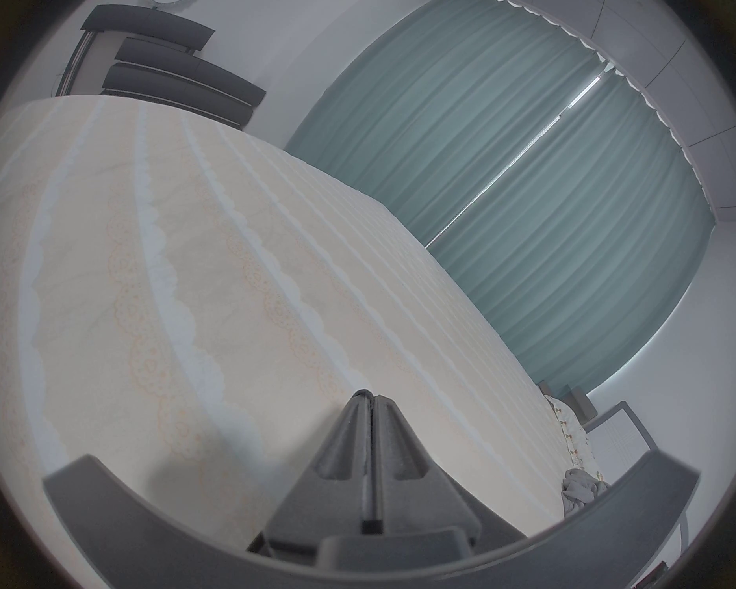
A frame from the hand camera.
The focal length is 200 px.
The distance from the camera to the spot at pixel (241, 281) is 11.8 centimetres.
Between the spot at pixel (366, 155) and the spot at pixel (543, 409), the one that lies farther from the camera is the spot at pixel (366, 155).
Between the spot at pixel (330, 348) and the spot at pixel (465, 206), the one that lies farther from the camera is the spot at pixel (465, 206).
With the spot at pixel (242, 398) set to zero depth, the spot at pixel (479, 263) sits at 112.1 centimetres.
